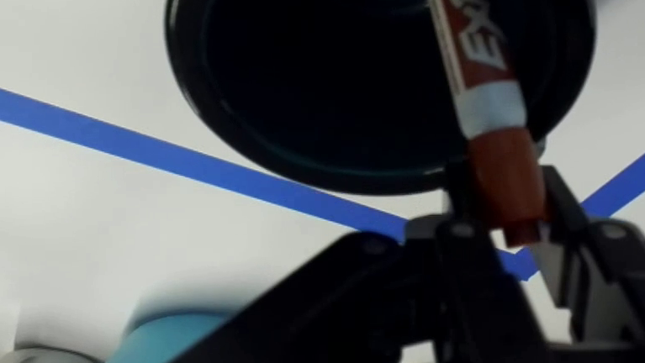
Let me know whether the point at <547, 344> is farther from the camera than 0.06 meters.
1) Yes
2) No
1)
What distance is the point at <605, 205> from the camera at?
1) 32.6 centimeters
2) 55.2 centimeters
1)
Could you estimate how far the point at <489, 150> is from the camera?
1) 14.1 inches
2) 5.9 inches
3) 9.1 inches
2)
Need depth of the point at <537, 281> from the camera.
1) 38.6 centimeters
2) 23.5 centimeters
1)
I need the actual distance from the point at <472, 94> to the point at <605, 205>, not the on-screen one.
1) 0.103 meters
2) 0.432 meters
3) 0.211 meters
3)
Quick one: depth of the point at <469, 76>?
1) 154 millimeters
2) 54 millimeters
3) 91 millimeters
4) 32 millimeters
1)
